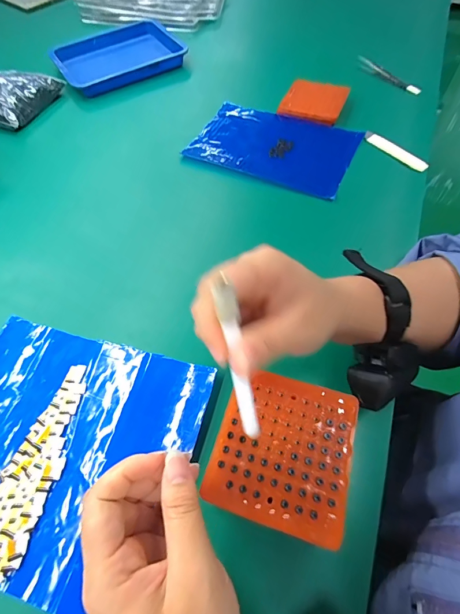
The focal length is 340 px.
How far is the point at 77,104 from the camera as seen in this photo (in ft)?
1.83

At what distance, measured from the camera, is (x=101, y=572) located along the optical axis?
147 millimetres

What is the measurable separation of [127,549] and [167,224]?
33.9 centimetres

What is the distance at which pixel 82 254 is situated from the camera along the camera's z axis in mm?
387

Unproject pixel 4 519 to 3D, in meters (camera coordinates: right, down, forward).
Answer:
(-0.172, 0.163, 0.260)

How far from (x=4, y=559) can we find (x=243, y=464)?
19.4 centimetres

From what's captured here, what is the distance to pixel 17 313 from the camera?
13.95 inches

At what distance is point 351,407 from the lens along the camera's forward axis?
8.88 inches

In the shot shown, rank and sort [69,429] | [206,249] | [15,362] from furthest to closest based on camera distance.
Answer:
[206,249]
[15,362]
[69,429]

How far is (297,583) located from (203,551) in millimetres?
132

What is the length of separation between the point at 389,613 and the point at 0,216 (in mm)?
539

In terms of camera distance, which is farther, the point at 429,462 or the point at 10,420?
the point at 10,420

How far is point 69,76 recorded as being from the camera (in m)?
0.57

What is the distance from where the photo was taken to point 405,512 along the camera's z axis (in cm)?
25.9

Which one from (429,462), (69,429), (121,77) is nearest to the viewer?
(429,462)

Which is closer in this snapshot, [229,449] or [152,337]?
[229,449]

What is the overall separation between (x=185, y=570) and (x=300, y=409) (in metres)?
0.11

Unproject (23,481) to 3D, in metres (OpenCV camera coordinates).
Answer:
(-0.166, 0.140, 0.273)

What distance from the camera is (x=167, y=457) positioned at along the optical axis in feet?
0.59

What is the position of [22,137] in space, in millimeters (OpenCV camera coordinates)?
(-319, -261, 521)

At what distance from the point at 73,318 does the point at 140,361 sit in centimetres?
9.0

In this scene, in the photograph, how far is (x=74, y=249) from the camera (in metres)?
0.39
